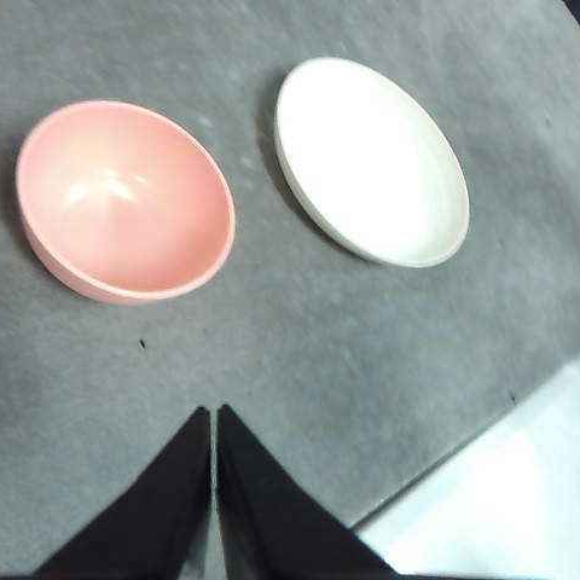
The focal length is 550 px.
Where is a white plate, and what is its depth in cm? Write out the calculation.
Position in the image: (370, 166)
Opposite edges: (285, 81), (454, 250)
Size in the image = √((454 − 285)² + (250 − 81)²) = 239 px
Real size ≈ 19.8 cm
Distance from the camera = focal length × real size ÷ size in the image = 550 × 19.8 ÷ 239 = 45.6 cm
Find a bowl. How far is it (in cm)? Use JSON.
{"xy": [126, 199], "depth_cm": 34.9}
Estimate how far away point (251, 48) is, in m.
0.481
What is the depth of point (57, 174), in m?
0.316
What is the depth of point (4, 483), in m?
0.265
